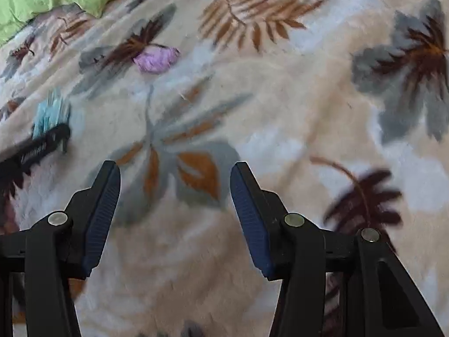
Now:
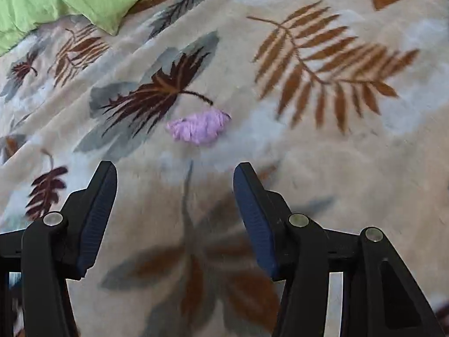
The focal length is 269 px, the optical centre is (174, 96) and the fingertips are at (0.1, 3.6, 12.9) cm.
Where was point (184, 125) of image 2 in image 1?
[145, 58]
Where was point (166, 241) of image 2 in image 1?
[132, 139]
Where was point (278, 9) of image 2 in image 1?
out of view
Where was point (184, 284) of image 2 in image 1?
[146, 168]
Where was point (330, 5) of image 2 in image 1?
out of view
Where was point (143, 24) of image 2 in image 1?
[121, 6]
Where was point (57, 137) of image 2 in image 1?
[53, 90]
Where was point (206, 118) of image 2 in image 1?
[161, 53]
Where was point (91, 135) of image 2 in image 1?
[80, 84]
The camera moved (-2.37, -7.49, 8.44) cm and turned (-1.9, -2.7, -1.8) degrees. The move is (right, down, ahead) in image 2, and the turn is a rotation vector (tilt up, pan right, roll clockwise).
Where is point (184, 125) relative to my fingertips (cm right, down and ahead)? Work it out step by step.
Same point in image 1: (145, 58)
Lens distortion: small
Without the rotation = (145, 58) rotated by (1.9, 2.7, 1.8) degrees = (159, 48)
Shift in y = 48 - 125 = -77 px
Pixels from centre = 48 - 96 = -48 px
Depth = (focal length * move down - pixels from centre * move ahead) / shift = (269 * (-7.49) - (-48) * 8.44) / (-77) = (-2014.81 - (-405.12)) / (-77) = -1609.69 / (-77) = 20.9 cm
Right of the camera = (x - centre x) * depth / focal length = (184 - 174) * 20.9 / 269 = 0.8 cm
Down from the camera = (y - centre y) * depth / focal length = (125 - 96) * 20.9 / 269 = 2.3 cm
Offset = (right, down, depth) - fingertips = (0.8, 2.3, 20.9) - (0.1, 3.6, 12.9) = (0.7, -1.3, 8.0) cm
Would closing now pinch that exact spot? no
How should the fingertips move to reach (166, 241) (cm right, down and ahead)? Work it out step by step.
Same point in image 1: (132, 139)
Lens distortion: too large to triangulate
Depth by eye ≈ 18.0 cm
Right of the camera ≈ -0.6 cm
Down from the camera ≈ 10.8 cm
Offset = (right, down, depth) - fingertips = (-0.6, 10.8, 18.0) - (0.1, 3.6, 12.9) = (-0.7, 7.2, 5.1) cm
Would closing now pinch that exact spot? no
